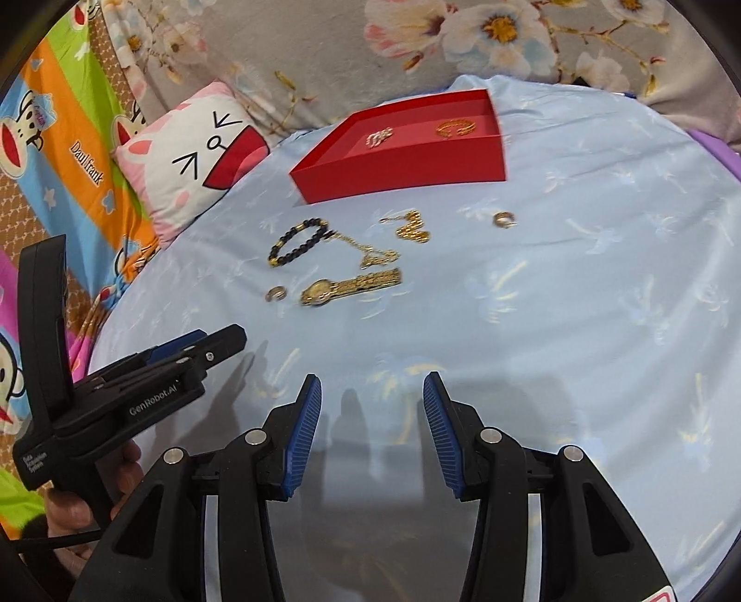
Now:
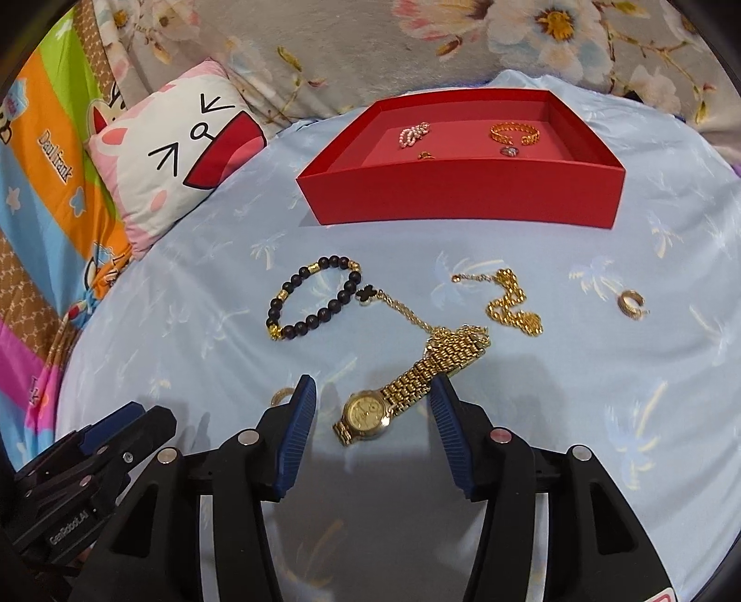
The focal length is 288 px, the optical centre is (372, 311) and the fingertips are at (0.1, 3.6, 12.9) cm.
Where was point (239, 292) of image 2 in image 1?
[251, 248]
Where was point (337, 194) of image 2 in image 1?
[320, 181]
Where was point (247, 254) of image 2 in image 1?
[257, 227]
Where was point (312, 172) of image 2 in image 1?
[302, 167]
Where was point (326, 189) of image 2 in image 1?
[312, 177]
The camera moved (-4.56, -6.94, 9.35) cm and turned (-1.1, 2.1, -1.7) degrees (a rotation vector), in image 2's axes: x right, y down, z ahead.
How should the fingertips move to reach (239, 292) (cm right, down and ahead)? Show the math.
Same point in image 1: (251, 248)
Lens distortion: too large to triangulate
Depth by eye ≈ 21.5 cm
Right of the camera ≈ -10.8 cm
Down from the camera ≈ -1.5 cm
Offset = (right, down, depth) - fingertips = (-10.8, -1.5, 21.5) - (0.1, 3.6, 12.9) = (-10.9, -5.1, 8.6) cm
Between the fingers? no
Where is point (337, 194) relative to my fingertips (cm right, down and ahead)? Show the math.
Same point in image 1: (320, 181)
Lens distortion: too large to triangulate
Depth by eye ≈ 20.6 cm
Right of the camera ≈ -2.7 cm
Down from the camera ≈ -9.0 cm
Offset = (right, down, depth) - fingertips = (-2.7, -9.0, 20.6) - (0.1, 3.6, 12.9) = (-2.8, -12.6, 7.7) cm
Between the fingers? no
